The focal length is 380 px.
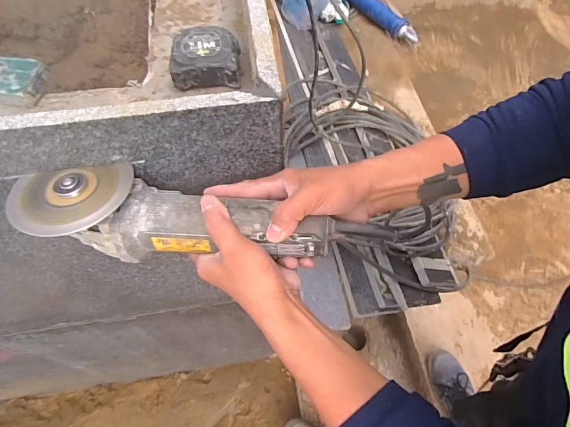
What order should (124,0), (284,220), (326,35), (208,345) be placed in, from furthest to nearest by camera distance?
(326,35) → (208,345) → (124,0) → (284,220)

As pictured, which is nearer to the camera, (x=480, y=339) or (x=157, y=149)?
(x=157, y=149)

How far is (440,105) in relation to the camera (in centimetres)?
197.3

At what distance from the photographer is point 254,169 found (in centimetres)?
40.5

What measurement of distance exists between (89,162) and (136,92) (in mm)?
161

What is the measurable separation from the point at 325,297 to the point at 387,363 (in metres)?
0.900

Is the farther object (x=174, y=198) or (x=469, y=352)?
(x=469, y=352)

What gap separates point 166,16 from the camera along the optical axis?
57.0cm

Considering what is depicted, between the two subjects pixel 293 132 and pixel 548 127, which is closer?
pixel 548 127

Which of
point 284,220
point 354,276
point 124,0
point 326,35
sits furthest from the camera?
point 326,35

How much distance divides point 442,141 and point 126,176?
30.2 centimetres

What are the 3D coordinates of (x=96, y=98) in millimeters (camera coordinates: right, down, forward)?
(-240, -147, 482)

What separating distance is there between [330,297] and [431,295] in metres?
0.195

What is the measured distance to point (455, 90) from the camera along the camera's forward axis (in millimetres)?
2030

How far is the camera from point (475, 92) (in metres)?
2.056

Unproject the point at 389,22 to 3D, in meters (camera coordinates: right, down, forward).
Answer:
(0.337, -0.616, 1.203)

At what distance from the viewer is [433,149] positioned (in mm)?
351

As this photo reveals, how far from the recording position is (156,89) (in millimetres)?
483

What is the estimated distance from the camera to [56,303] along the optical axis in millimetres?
635

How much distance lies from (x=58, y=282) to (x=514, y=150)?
0.620 metres

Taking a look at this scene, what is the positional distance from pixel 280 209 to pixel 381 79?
0.937m

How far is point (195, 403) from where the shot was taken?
47.55 inches

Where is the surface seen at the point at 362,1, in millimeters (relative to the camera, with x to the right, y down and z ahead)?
(257, -703, 1239)
